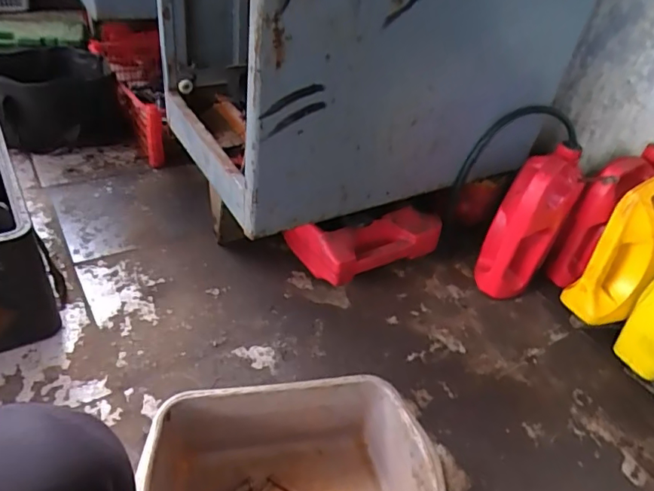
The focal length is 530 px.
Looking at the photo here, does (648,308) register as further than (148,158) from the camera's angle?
No

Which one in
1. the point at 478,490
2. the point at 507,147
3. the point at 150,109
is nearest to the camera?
the point at 478,490

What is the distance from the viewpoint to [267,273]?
999mm

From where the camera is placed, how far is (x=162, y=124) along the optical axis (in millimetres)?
1065

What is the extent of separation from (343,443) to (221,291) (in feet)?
1.130

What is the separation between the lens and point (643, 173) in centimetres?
86.6

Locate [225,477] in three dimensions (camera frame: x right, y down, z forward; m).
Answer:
(-0.134, 0.305, 0.692)

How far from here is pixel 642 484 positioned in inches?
29.93

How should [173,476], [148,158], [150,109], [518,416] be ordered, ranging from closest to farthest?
[173,476] → [518,416] → [150,109] → [148,158]

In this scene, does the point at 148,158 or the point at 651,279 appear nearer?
the point at 651,279

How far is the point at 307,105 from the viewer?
666 millimetres

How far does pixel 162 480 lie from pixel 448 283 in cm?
61.9

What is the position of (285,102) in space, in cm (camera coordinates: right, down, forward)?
(-5.1, -17.7, 65.1)

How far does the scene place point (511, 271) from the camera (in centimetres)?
94.2

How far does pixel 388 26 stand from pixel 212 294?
536mm

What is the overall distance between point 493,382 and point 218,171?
0.559 metres

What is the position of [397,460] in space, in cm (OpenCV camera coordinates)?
(9.2, 28.0, 68.5)

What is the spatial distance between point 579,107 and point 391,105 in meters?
0.463

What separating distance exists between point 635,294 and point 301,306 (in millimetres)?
565

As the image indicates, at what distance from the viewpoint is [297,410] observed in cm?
70.3

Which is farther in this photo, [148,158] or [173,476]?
[148,158]

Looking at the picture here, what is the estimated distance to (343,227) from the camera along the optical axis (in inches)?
36.52

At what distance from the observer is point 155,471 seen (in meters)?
0.600
